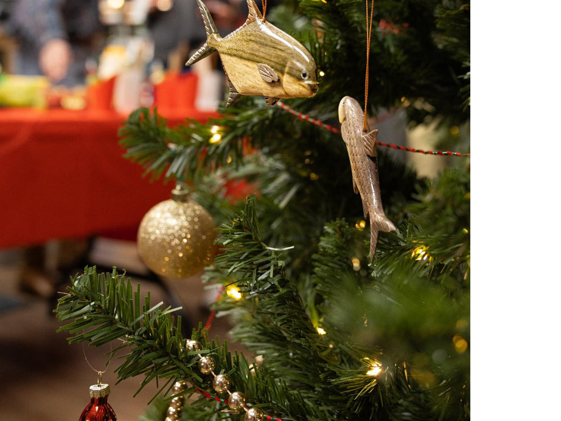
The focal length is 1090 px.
- Hey, how wide's the gold glitter ball ornament at pixel (176, 236)?
- about 0.07 m
- Of the gold glitter ball ornament at pixel (176, 236) and the fish ornament at pixel (363, 168), which is a longer way from the camera?
- the gold glitter ball ornament
- real length of the fish ornament at pixel (363, 168)?
- about 0.10 m
